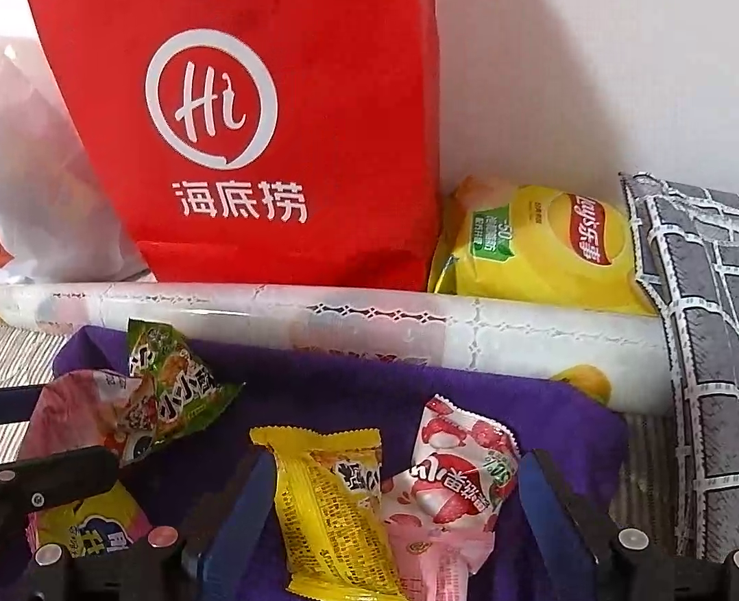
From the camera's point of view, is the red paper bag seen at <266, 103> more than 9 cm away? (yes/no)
yes

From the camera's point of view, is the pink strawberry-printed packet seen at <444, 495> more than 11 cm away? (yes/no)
yes

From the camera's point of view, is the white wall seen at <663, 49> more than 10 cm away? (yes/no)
yes

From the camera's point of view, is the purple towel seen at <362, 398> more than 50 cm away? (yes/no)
no

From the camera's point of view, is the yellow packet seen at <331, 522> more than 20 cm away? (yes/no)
no

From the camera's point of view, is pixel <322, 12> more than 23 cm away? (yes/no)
no

